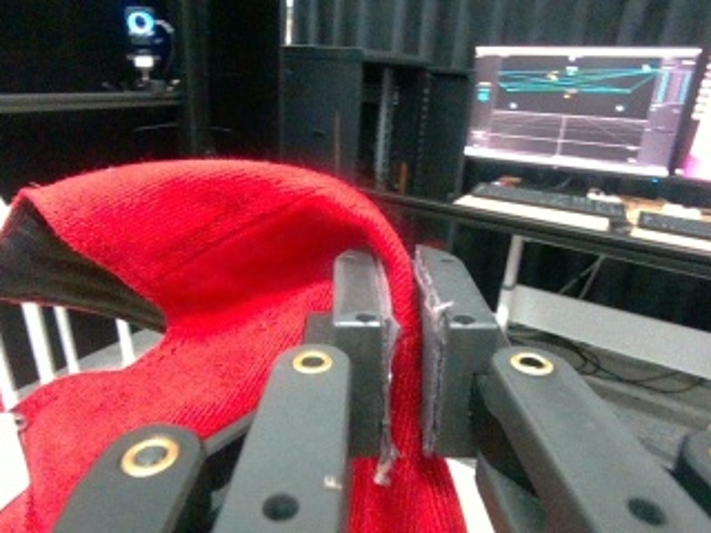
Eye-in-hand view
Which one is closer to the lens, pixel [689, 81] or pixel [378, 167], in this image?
Pixel [689, 81].
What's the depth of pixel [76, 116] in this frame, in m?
Roughly 1.25 m.
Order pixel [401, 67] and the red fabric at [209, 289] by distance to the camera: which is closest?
The red fabric at [209, 289].
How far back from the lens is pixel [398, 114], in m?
Roughly 2.16 m.
